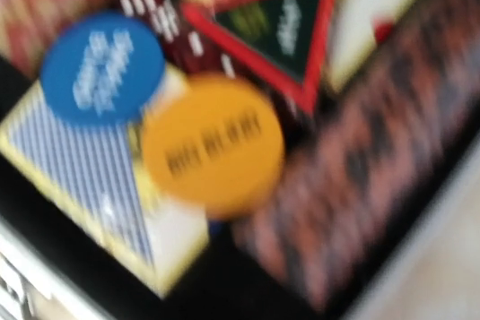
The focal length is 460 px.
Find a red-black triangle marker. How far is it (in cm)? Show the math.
Location: (273, 29)
Opposite edges: (190, 22), (326, 47)
Apparent size = sqrt((326 - 190)**2 + (47 - 22)**2) = 138 px
Actual size ~ 5.0 cm
Depth = focal length * actual size / apparent size = 460 * 5.0 / 138 = 16.7 cm
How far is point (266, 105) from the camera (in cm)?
15.7
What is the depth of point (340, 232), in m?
0.134
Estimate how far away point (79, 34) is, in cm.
16.6
